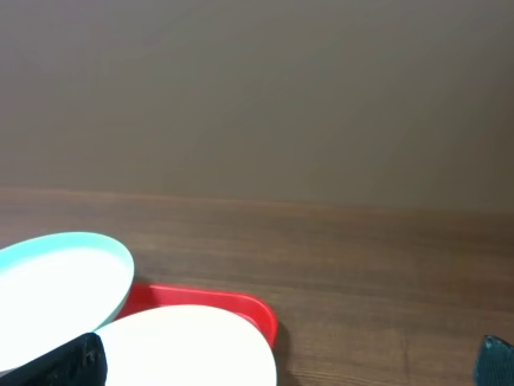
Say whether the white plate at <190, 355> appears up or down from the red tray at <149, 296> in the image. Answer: Down.
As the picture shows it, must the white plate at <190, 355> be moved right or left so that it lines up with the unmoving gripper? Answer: Right.
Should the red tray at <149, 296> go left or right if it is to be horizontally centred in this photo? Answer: Right.
